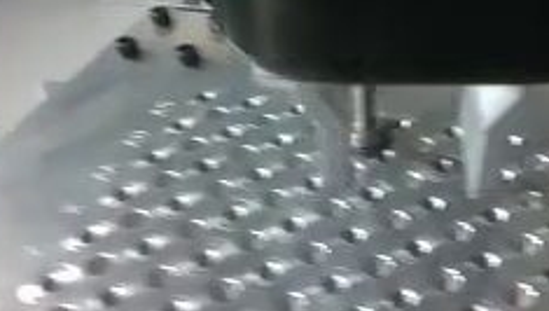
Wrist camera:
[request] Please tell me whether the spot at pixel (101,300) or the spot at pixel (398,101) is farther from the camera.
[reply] spot at pixel (398,101)
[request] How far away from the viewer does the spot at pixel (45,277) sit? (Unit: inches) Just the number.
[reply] 8.6
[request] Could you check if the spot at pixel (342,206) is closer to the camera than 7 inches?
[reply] no
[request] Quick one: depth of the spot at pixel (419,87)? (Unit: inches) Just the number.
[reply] 10.9
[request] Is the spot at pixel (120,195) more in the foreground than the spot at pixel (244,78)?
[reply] yes
